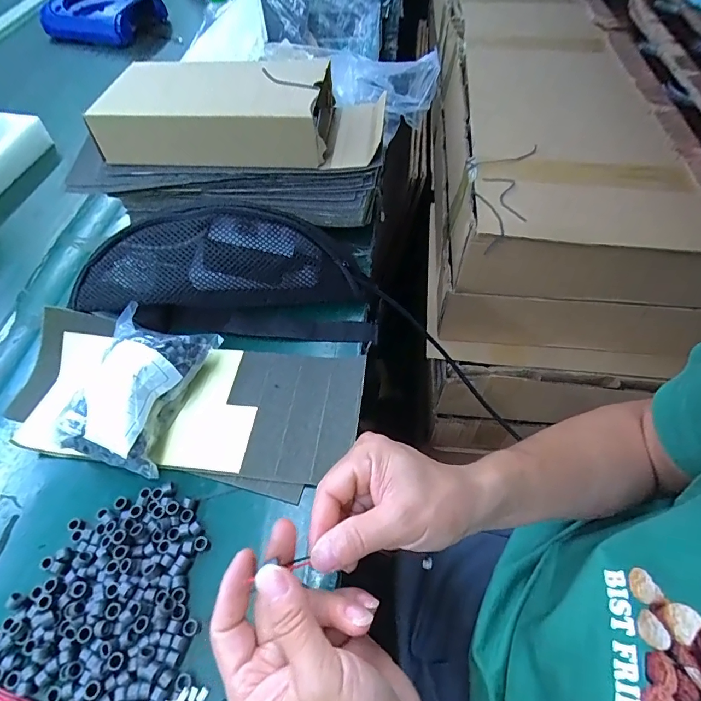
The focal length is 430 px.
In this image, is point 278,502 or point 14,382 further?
point 14,382

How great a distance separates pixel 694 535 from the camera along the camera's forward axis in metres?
0.241

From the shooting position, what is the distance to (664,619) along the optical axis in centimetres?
24.3

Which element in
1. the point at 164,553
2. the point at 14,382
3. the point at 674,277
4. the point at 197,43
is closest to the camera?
the point at 164,553

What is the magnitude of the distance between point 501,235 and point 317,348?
23.5cm

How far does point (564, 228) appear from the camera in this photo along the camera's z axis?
464 mm

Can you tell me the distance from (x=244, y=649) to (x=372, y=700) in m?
0.071

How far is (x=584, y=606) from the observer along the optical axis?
291 mm

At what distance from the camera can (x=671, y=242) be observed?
0.450 metres

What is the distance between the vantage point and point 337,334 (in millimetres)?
439

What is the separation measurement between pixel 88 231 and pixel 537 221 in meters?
0.536

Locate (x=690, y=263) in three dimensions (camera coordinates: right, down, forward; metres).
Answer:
(0.368, -0.094, 0.468)

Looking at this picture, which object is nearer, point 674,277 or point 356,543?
point 356,543

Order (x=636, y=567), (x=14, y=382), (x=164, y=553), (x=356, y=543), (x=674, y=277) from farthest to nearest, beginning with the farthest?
1. (x=674, y=277)
2. (x=14, y=382)
3. (x=164, y=553)
4. (x=636, y=567)
5. (x=356, y=543)

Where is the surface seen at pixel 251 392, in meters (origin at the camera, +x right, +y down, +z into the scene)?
(-0.091, 0.039, 0.399)

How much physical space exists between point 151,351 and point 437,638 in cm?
36.3

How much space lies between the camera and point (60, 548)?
1.076 ft

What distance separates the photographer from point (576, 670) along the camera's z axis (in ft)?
0.926

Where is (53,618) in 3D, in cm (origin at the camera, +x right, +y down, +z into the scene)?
(-20.6, 18.6, 30.1)

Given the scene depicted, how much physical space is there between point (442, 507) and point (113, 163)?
1.539ft

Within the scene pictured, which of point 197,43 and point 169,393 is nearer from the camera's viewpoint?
point 169,393

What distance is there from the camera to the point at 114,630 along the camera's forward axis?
293mm

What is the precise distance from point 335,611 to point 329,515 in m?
0.049
